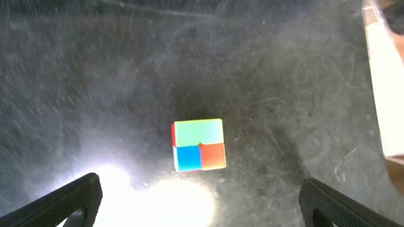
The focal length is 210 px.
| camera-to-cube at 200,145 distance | 210 mm |
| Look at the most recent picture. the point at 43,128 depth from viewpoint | 229 mm |
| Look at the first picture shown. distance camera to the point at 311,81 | 290 mm |
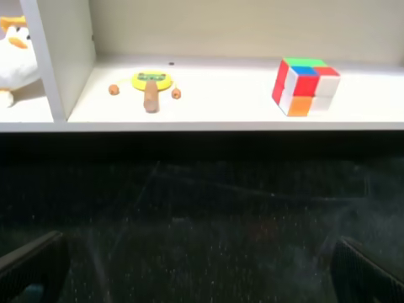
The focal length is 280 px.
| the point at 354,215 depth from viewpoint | 310 mm |
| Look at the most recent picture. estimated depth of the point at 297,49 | 447 mm |
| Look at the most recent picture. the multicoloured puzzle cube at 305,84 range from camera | 290 mm |
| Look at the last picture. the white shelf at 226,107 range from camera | 317 mm |
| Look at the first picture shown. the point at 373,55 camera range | 311 mm |
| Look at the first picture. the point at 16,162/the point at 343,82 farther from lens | the point at 343,82 |
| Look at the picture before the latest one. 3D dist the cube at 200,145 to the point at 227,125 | 65 mm |
